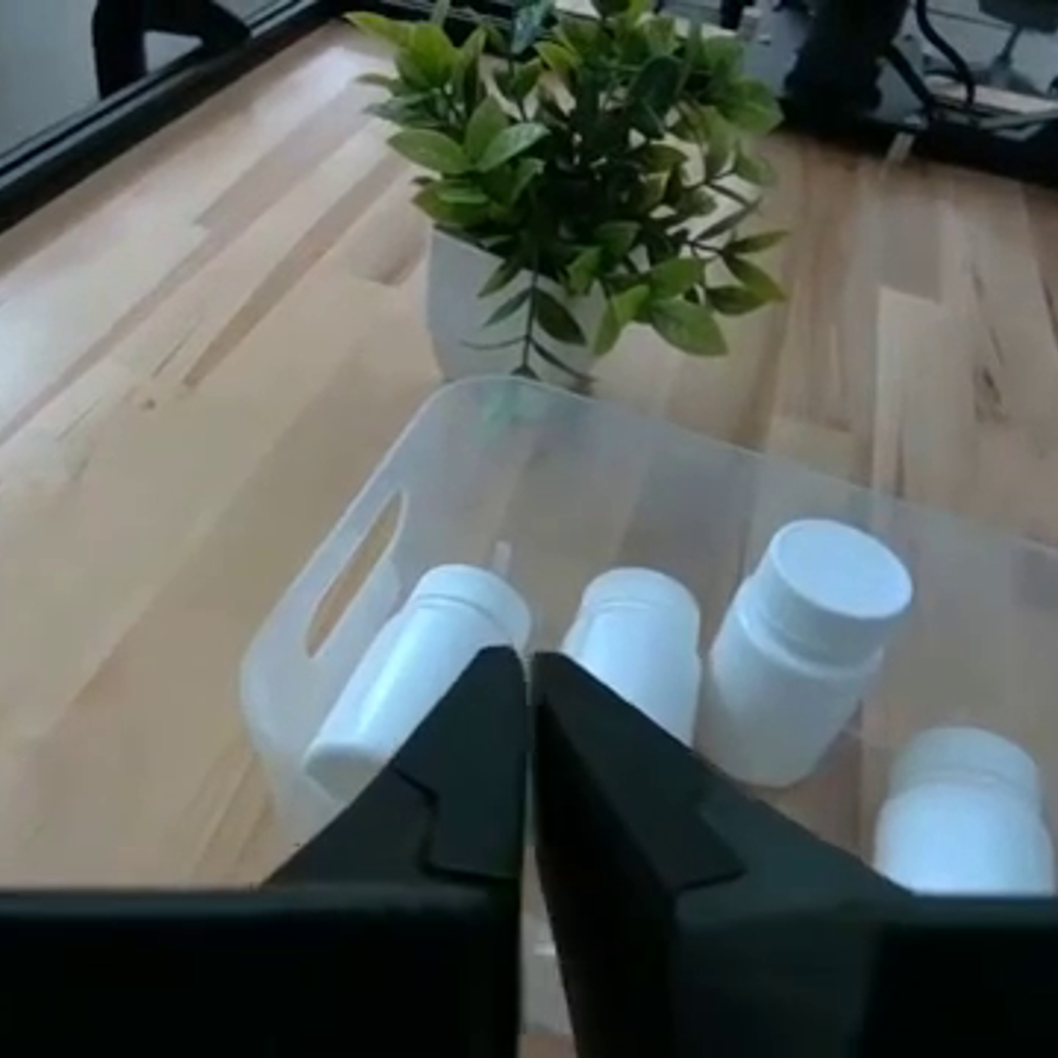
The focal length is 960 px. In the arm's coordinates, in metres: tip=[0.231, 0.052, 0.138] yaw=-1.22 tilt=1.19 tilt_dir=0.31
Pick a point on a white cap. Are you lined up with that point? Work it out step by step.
White cap: pixel (830, 586)
Spot straight below the gripper: below the picture
Error right in the picture ≈ 0.092 m
Error up in the picture ≈ 0.101 m
Picture right, in the arm's axes = (cos(yaw), sin(yaw)) = (cos(-1.22), sin(-1.22)) = (0.344, -0.939)
Picture up, in the arm's axes = (-sin(yaw), cos(yaw)) = (0.939, 0.344)
Move = error right × picture right + error up × picture up = 0.092 × (0.344, -0.939) + 0.101 × (0.939, 0.344) = (0.126, -0.052) m
Goal = tip + move = (0.231, 0.052) + (0.126, -0.052) = (0.357, 0.000) m
Length of the move = √(0.126² + (-0.052)²) = 0.136 m
Lined up (within 0.02 m)? 0.136 ≥ 0.02, so no
